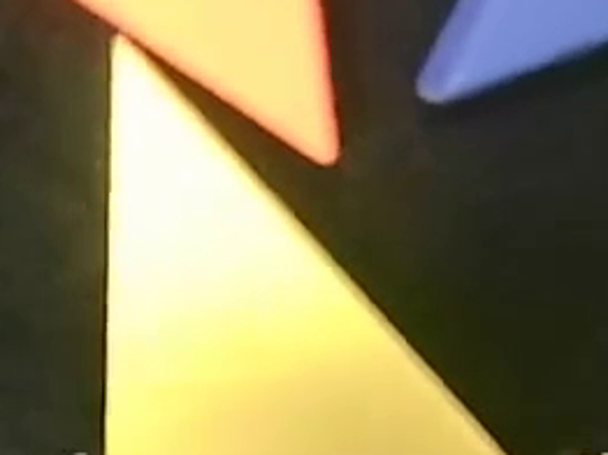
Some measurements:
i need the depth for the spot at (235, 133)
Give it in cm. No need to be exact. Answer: approximately 11 cm
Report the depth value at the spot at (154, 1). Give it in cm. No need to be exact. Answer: approximately 10 cm
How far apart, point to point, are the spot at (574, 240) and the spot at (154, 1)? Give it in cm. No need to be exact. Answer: approximately 5 cm
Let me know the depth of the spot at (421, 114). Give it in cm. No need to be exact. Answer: approximately 11 cm
